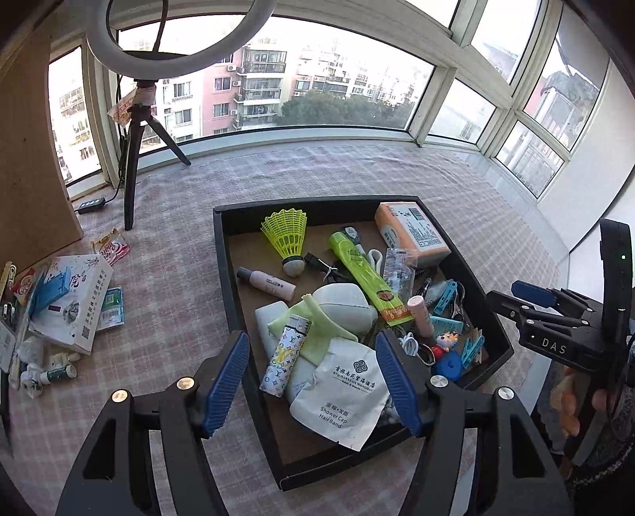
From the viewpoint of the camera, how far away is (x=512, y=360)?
30.1 centimetres

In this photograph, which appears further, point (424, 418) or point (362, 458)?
point (362, 458)

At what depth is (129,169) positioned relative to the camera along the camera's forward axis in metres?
0.254

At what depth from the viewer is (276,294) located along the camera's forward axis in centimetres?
27.4

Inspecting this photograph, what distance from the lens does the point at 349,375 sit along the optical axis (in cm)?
20.1

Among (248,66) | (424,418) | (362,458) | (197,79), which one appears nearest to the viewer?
(424,418)

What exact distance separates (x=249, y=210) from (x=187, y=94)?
0.309 m

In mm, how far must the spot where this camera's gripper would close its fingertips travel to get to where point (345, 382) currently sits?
97

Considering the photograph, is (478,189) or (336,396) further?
(478,189)

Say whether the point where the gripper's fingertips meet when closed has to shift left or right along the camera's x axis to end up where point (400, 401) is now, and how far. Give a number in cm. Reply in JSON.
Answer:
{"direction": "right", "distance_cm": 3.2}

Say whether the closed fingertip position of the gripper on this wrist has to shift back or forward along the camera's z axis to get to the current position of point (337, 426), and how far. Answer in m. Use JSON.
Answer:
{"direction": "forward", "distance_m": 0.046}

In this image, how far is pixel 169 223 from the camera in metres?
0.315

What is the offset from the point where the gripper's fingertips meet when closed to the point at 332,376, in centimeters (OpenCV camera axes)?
(1.7, 6.0, 6.9)

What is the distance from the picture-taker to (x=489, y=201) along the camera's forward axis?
2.063ft

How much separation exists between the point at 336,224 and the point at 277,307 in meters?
0.176

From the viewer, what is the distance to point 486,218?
54.6 centimetres

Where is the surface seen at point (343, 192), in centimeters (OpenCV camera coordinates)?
(5.6, -14.3, 43.7)

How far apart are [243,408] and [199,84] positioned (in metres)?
0.529

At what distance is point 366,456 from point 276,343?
0.139m

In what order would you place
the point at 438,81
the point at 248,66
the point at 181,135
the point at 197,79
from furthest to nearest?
the point at 438,81 > the point at 181,135 > the point at 248,66 > the point at 197,79

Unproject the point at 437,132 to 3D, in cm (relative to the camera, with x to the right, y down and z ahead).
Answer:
(50.7, -56.2, 79.3)

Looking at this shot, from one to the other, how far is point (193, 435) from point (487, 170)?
125.2 cm

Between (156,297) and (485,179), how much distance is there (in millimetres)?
1085

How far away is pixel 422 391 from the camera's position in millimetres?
69

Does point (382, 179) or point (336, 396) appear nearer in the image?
point (336, 396)

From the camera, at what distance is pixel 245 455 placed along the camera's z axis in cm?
17.9

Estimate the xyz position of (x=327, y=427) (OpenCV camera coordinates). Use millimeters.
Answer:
(12, 134, 176)
